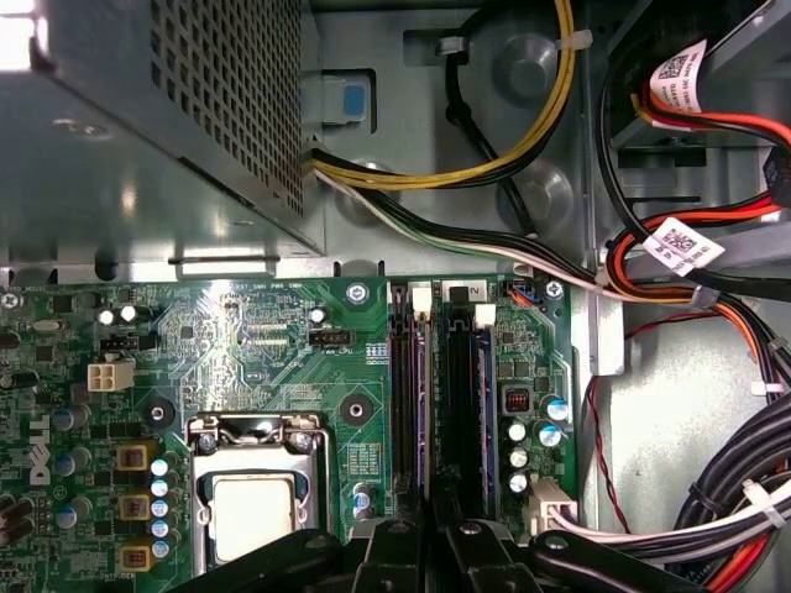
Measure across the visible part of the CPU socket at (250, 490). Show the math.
True span: about 4.9 cm
Endpoints: (192, 494), (329, 486)
Span in the image = sqrt((329 - 192)^2 + (494 - 486)^2) = 137 px
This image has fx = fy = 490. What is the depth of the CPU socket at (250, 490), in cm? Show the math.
Distance = focal length * true span / span in the image = 490 * 4.9 / 137 = 17.5 cm
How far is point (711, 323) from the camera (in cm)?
19.4
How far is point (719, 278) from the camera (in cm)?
11.6
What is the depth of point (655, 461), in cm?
19.3
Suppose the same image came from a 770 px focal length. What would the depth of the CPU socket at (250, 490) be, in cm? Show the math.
Distance = focal length * true span / span in the image = 770 * 4.9 / 137 = 27.5 cm
